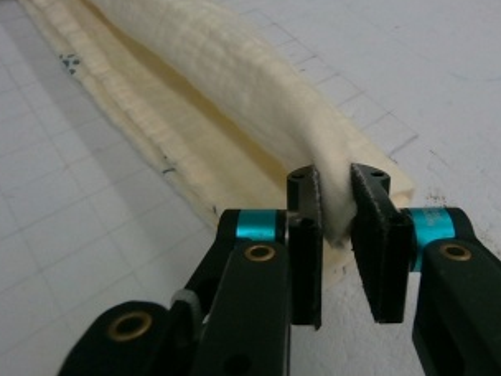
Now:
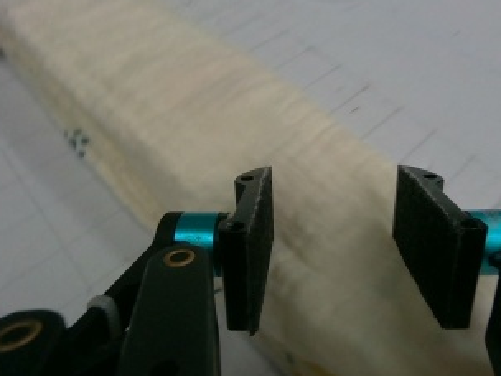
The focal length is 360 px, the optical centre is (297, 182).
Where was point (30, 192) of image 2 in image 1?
[27, 94]
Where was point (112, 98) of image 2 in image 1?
[105, 34]
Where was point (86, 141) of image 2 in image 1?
[77, 62]
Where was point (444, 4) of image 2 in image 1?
[392, 6]
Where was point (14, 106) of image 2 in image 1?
[19, 34]
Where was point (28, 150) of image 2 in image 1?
[29, 66]
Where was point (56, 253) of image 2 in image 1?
[44, 137]
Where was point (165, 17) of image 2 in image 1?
out of view
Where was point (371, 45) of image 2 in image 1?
[326, 27]
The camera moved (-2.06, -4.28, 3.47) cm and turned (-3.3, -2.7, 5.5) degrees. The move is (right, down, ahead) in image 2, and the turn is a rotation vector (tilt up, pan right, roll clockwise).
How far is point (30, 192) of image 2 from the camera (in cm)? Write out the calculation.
Match in image 1: (27, 94)
Lens distortion: small
Corrected for the turn = (27, 94) rotated by (3.3, 2.7, -5.5) degrees = (41, 100)
Parallax in y = 100 - 192 = -92 px
Pixels from centre = 100 - 182 = -82 px
Depth = (focal length · move down - pixels from centre · move ahead) / parallax = (360 · (-4.28) - (-82) · 3.47) / (-92) = (-1540.8 - (-284.54)) / (-92) = -1256.26 / (-92) = 13.7 cm
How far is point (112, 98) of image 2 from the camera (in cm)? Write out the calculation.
Match in image 1: (105, 34)
Lens distortion: small
Corrected for the turn = (105, 34) rotated by (3.3, 2.7, -5.5) degrees = (108, 32)
Parallax in y = 32 - 98 = -66 px
Pixels from centre = 32 - 182 = -150 px
Depth = (focal length · move down - pixels from centre · move ahead) / parallax = (360 · (-4.28) - (-150) · 3.47) / (-66) = (-1540.8 - (-520.5)) / (-66) = -1020.3 / (-66) = 15.5 cm
